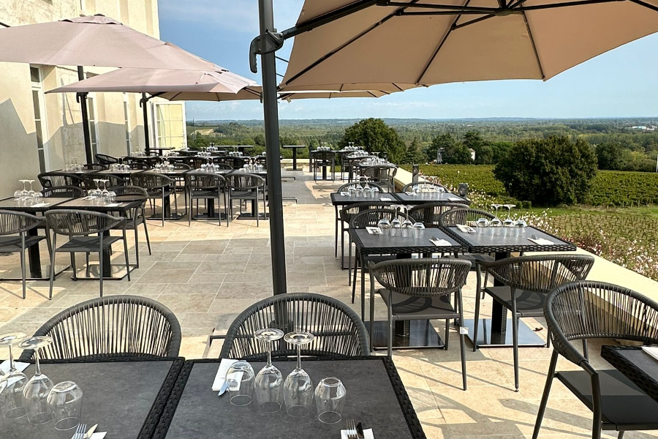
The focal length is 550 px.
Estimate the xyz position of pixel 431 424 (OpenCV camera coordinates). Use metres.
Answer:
(0.55, 1.10, 2.93)

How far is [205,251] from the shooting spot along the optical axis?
6.86m

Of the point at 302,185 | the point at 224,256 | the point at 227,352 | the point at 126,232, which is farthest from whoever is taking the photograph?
the point at 302,185

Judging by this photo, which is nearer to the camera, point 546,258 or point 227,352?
point 227,352

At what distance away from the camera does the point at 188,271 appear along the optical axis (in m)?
5.93

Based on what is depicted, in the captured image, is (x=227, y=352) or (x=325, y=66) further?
(x=325, y=66)

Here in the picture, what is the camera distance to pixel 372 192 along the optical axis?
6.57 m

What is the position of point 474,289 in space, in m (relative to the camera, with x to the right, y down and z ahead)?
(1.43, 0.69, 5.38)

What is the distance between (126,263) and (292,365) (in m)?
4.07

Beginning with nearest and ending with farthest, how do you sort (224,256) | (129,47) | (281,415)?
(281,415) < (129,47) < (224,256)

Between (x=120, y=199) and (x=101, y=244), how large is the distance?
109cm

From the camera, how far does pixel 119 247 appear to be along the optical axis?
23.0 ft

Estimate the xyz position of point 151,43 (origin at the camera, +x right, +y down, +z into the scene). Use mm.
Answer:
(-1399, -1387, 4305)

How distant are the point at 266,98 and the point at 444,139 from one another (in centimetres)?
1986

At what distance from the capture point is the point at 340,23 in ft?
10.3

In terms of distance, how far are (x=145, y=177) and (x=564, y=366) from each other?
6.69 metres

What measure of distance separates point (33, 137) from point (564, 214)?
37.4 ft

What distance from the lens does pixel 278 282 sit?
10.5 ft

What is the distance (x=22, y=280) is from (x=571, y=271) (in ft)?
16.3

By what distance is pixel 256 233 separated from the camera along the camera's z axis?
8.00 metres

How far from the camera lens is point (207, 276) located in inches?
226

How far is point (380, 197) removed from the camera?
255 inches

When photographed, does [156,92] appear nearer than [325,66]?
No
